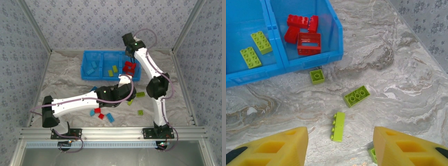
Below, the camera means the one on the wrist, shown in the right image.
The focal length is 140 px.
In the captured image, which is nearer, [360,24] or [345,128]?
[345,128]

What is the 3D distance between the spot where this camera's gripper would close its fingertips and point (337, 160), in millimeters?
250

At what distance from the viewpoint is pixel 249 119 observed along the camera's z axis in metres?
0.308

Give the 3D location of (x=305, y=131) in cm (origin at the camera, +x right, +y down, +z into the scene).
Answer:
(-2.1, 3.2, 8.9)

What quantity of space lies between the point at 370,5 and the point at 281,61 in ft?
1.459

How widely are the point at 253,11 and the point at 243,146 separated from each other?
1.496ft

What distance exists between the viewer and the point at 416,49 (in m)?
0.484

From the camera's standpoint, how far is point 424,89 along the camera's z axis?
1.371 ft

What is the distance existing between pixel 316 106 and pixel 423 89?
0.328 m

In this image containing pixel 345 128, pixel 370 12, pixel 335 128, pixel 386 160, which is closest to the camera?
pixel 386 160

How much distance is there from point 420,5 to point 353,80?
43.8cm

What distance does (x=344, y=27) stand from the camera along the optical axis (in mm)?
474

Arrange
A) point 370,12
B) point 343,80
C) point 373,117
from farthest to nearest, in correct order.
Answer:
1. point 370,12
2. point 343,80
3. point 373,117

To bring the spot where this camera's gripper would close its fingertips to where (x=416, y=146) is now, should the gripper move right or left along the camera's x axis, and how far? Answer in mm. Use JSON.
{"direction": "right", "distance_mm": 37}

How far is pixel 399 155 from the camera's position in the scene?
56 millimetres

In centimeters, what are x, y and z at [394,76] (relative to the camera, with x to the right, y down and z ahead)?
(17.3, -2.3, 42.1)

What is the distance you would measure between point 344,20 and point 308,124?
1.236 ft

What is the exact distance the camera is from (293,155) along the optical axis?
6.7 cm

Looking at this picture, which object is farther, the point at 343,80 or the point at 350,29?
the point at 350,29

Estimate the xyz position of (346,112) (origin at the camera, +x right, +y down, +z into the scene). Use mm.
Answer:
(19, 75, 350)

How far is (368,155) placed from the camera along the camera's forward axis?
0.316 metres

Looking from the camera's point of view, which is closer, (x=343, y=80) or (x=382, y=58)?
(x=343, y=80)

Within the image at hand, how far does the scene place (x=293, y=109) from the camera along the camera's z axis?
33.3 centimetres

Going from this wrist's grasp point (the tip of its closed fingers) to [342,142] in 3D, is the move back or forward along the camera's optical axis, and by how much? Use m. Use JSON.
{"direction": "forward", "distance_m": 0.225}

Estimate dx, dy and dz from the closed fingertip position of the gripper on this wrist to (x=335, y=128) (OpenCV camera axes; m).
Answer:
(-0.008, 0.066, 0.207)

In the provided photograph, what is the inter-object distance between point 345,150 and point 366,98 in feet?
0.468

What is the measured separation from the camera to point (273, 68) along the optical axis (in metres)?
0.309
